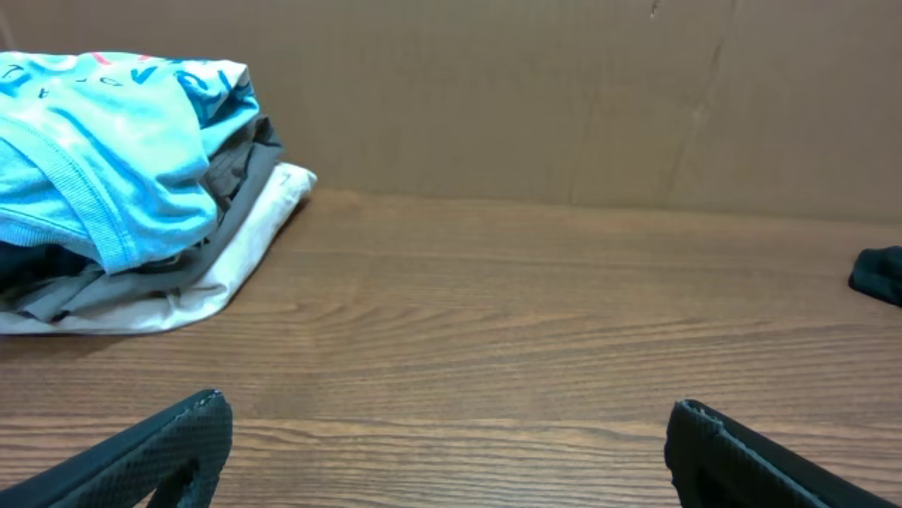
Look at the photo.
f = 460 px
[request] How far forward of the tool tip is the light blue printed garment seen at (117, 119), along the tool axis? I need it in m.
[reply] Around 0.24m forward.
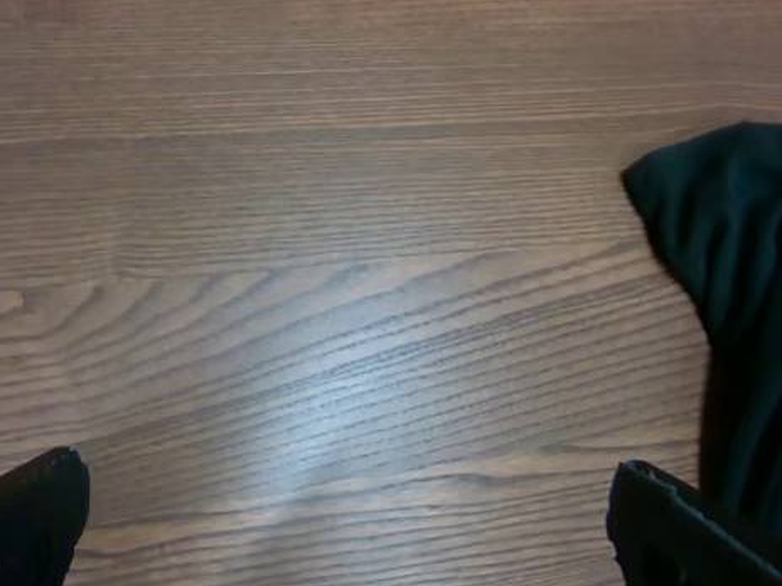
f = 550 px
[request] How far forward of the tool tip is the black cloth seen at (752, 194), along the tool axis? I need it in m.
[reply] Around 0.28m forward.
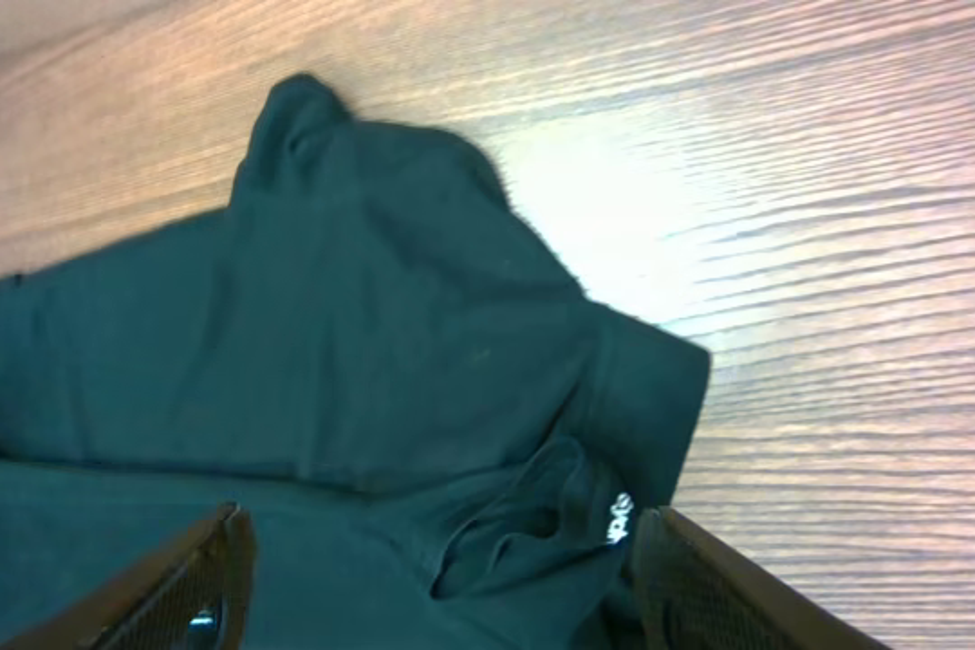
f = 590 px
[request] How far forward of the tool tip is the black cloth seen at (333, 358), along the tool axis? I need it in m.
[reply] Around 0.28m forward.
